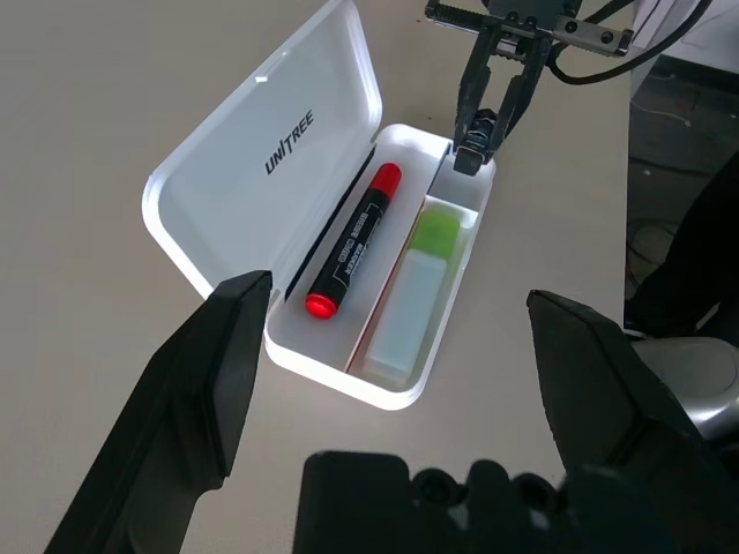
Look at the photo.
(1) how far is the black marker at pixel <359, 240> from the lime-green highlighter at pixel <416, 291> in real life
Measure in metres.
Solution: They're about 0.044 m apart.
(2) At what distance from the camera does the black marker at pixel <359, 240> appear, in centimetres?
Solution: The black marker at pixel <359, 240> sits about 26.6 cm away.
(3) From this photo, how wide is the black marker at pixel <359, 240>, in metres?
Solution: Looks like 0.016 m.
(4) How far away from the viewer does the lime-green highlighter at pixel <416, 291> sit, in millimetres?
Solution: 259 mm.
